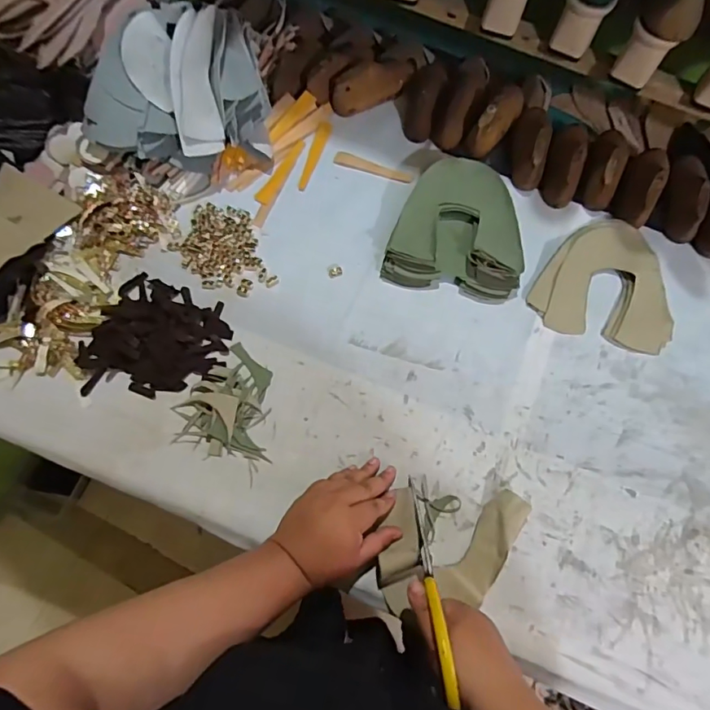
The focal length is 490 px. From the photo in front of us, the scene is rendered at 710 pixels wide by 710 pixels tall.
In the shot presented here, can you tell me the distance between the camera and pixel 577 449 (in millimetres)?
572

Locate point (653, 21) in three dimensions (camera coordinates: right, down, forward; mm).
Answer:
(338, -377, 558)

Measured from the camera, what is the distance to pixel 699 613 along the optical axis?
0.515m

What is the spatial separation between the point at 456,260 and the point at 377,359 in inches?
6.62

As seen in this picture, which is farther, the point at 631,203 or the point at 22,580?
the point at 22,580

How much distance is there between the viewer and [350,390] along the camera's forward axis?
0.591m

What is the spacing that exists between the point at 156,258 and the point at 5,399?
241 mm

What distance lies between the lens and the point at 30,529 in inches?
49.40

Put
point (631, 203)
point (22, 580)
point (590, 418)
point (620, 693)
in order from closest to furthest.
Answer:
point (620, 693), point (590, 418), point (631, 203), point (22, 580)

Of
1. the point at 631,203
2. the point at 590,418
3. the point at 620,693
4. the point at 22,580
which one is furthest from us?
the point at 22,580

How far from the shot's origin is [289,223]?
2.192 ft

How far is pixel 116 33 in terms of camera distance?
63.1cm

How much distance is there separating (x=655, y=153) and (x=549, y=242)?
0.184 meters

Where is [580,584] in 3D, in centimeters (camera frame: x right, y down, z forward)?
(24.1, 24.4, 52.1)

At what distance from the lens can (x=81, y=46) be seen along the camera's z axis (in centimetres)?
61.8

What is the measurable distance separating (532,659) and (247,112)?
70.8 centimetres

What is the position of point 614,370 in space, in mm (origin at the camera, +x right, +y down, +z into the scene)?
(321, 19, 607)

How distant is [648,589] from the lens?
522mm

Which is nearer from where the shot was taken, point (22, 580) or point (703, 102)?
point (703, 102)

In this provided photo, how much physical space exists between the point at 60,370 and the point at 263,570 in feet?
1.141

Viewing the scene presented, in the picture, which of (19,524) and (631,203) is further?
(19,524)

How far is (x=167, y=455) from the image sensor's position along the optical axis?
22.09 inches

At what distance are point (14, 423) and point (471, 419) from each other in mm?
523
